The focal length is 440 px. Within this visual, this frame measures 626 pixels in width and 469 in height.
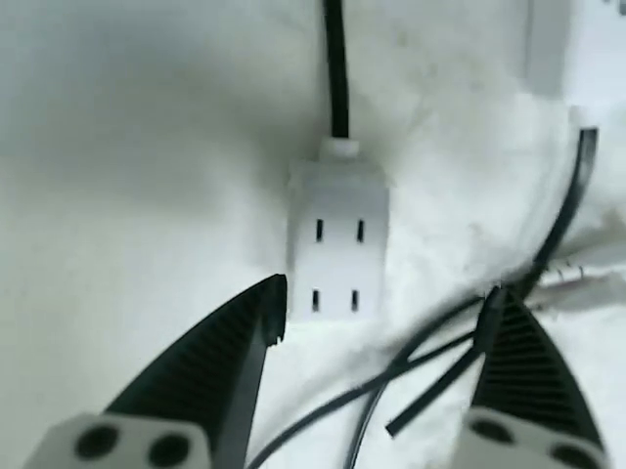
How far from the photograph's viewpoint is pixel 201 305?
0.496 feet

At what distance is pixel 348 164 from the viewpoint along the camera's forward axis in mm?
131

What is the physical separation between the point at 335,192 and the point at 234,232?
4.1 centimetres

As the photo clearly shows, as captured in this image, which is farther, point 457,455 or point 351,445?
point 351,445

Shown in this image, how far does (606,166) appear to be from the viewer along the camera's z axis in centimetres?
15.5

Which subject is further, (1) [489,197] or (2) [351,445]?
(2) [351,445]

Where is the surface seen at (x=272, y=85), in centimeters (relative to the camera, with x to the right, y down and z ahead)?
(-1.5, -4.4, 13.0)

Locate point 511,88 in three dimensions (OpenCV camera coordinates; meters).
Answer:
(0.060, -0.047, 0.141)

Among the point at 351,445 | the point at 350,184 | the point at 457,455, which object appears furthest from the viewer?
the point at 351,445

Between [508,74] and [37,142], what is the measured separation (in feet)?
0.467

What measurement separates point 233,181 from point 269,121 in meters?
0.022

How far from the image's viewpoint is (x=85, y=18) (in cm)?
11.8

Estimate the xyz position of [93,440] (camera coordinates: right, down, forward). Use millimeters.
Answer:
(-37, 33, 72)

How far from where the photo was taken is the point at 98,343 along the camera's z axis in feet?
0.493

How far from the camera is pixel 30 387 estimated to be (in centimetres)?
15.2

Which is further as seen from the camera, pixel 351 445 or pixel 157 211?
pixel 351 445

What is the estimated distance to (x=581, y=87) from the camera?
4.87 inches

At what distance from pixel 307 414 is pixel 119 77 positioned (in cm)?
13.2

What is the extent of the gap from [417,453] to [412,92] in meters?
0.148

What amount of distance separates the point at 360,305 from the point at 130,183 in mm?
79

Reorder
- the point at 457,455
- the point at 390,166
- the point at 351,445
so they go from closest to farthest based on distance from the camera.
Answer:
the point at 457,455 → the point at 390,166 → the point at 351,445

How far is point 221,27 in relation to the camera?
0.405 feet

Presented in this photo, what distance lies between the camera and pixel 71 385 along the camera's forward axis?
154mm
